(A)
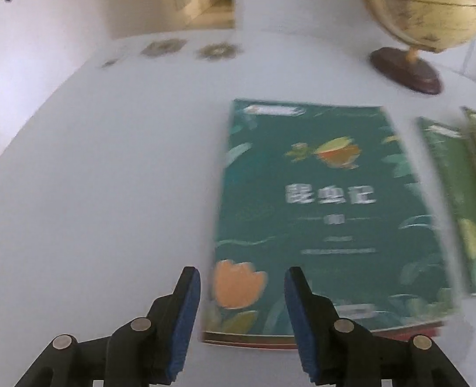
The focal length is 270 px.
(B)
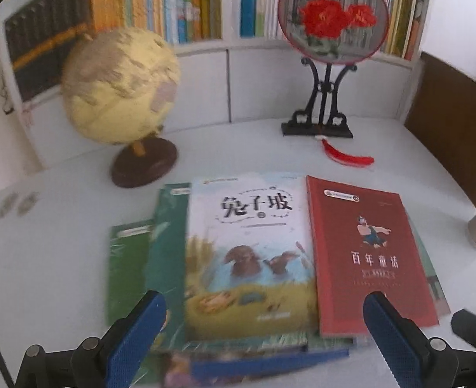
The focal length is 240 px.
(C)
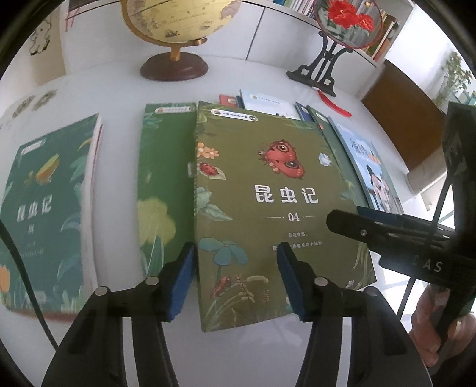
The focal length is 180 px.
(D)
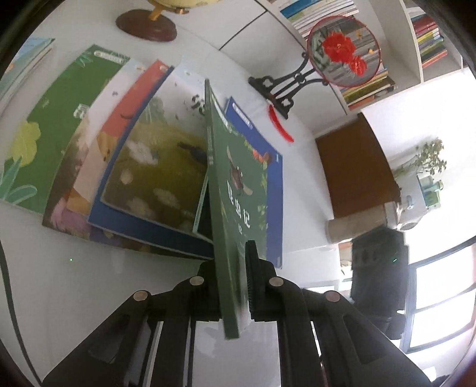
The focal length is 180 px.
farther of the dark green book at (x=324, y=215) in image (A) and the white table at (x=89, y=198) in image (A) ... the white table
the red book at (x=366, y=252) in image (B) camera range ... 25 centimetres
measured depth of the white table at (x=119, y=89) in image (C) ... 22 centimetres
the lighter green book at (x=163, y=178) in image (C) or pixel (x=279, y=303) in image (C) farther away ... the lighter green book at (x=163, y=178) in image (C)
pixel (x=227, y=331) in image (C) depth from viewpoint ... 12 centimetres
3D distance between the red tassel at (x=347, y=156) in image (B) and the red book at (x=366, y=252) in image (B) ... 23 centimetres
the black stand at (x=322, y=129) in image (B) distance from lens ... 47 centimetres
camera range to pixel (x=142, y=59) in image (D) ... 18 centimetres
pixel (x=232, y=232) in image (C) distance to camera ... 13 centimetres
